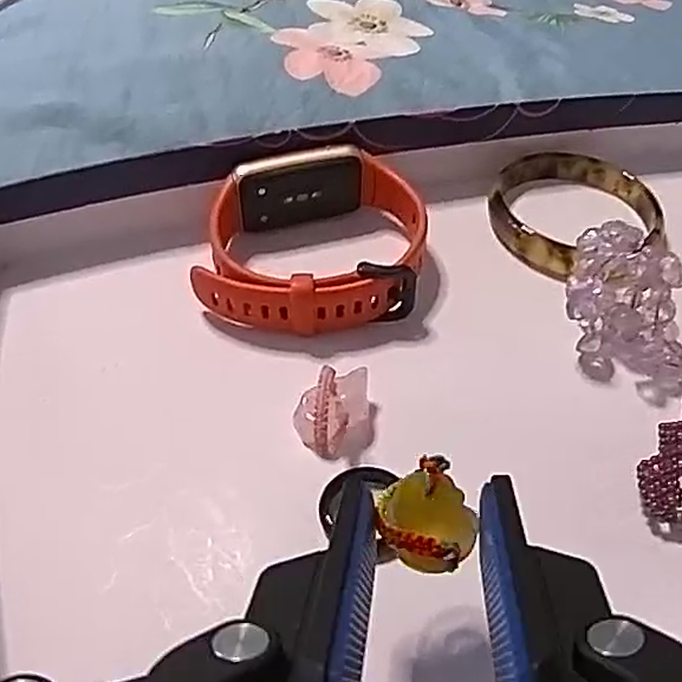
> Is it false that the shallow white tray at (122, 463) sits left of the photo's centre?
no
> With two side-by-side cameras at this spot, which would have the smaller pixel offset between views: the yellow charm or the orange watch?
the orange watch
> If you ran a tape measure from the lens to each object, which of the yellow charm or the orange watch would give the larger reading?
the orange watch
